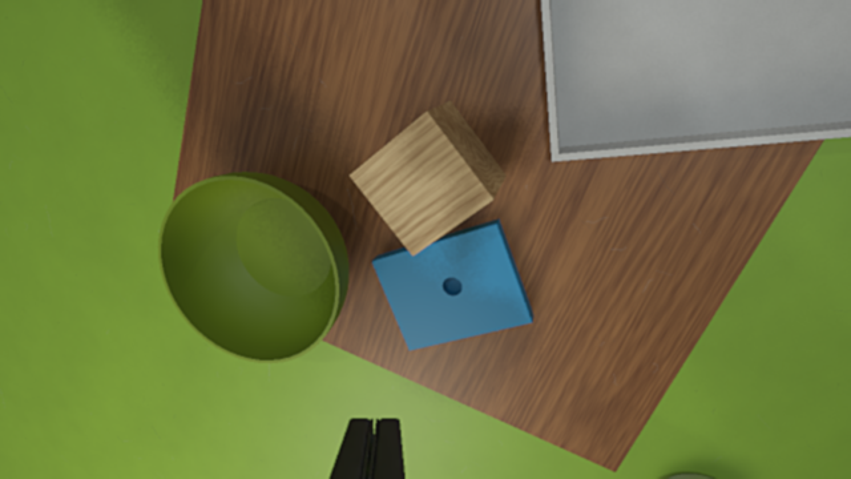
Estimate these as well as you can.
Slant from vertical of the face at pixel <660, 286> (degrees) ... 90
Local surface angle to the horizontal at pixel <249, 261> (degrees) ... 2
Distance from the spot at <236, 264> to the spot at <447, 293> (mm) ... 135
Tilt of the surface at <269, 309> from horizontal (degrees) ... 45
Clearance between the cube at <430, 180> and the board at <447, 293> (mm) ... 6
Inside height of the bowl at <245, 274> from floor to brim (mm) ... 42
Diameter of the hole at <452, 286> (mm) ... 11
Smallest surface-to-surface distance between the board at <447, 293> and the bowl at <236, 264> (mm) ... 14
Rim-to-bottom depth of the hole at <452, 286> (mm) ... 7
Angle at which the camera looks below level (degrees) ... 66
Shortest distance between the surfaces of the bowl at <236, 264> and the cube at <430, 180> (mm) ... 33
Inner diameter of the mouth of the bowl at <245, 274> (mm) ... 104
